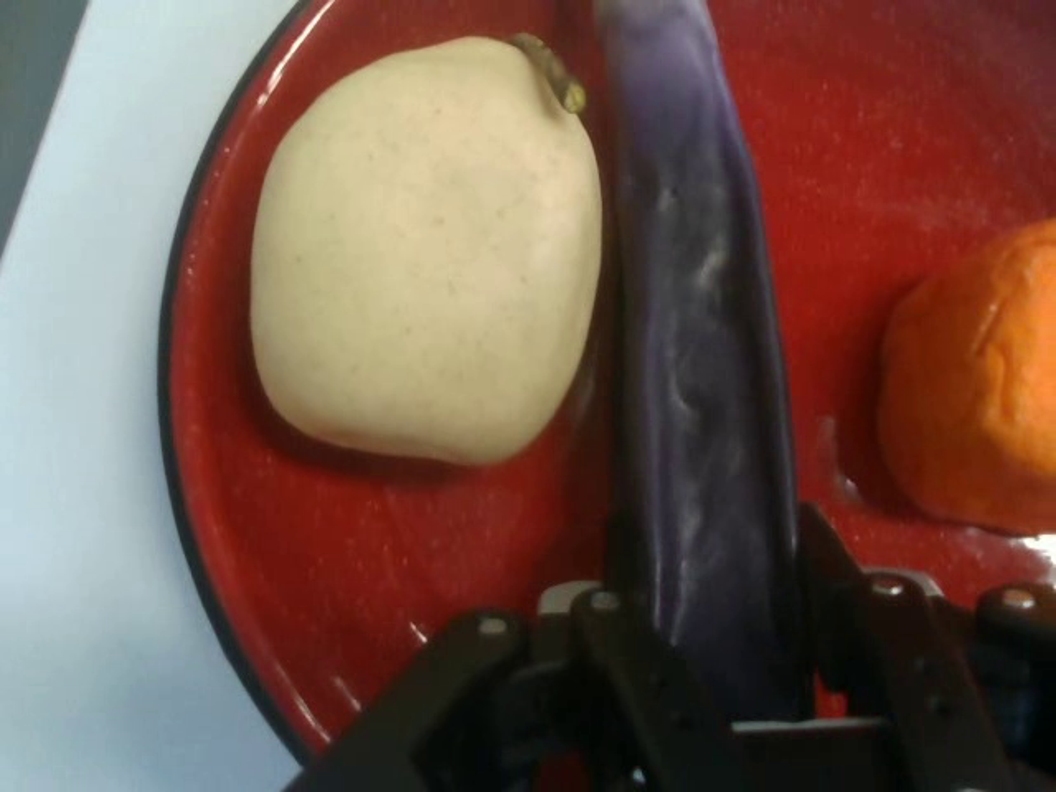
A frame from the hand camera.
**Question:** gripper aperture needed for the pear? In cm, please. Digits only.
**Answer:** 6.4

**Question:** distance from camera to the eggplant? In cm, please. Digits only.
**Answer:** 17.3

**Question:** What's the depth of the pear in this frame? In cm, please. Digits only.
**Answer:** 17.3

